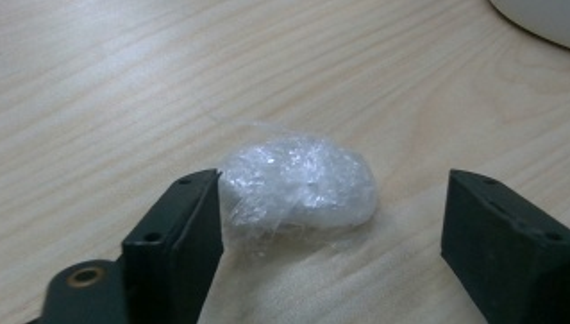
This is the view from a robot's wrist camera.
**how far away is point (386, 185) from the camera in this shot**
12.5 cm.

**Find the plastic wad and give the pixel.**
(299, 187)

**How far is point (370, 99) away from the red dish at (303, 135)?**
Not found.

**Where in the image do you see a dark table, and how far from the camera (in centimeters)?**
Dark table not visible.

